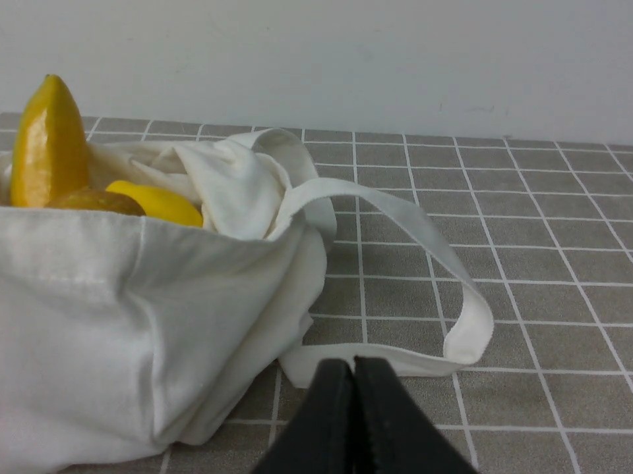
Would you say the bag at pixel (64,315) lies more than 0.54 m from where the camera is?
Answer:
Nope.
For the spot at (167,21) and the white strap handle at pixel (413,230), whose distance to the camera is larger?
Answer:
The spot at (167,21).
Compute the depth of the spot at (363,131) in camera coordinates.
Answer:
About 0.59 m.
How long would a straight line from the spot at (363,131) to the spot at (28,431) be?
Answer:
About 0.42 m.
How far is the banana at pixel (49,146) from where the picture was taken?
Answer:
About 0.31 m.
